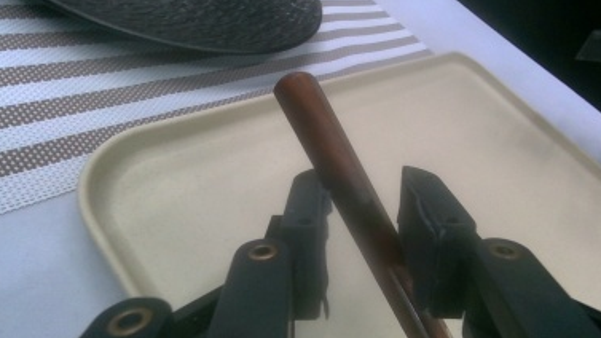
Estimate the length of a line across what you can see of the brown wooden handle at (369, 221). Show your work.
Actual size ≈ 1.1 cm
Endpoints: (351, 232), (386, 213)
Size in pixels = √((386 − 351)² + (232 − 213)²) = 40 px
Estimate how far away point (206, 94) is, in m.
0.190
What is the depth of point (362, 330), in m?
0.142
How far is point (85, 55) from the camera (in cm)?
17.2
